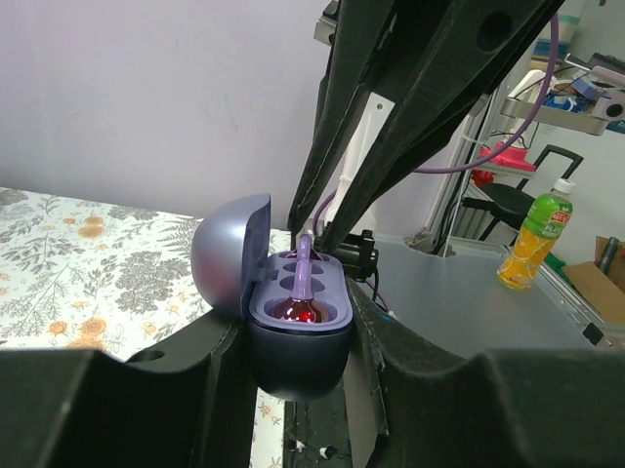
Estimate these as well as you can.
in the picture how much farther away the point at <492, 118> is than the point at <485, 347> 4.8 in.
Depth estimate for the point at <514, 17>, please. 3.9 in.
Need to know the nearer one: the point at <351, 175> or the point at <136, 291>. The point at <351, 175>.
For the log: distance between the point at <351, 175> and the point at <438, 448>? 17.1 in.
In this picture, how far from the camera is the point at <438, 448>? 2.0 in.
Straight-line distance, the point at <492, 118> to the point at <127, 183>? 28.3 in.
Can you measure the point at <136, 291> to the point at <485, 347>? 20.6 in.
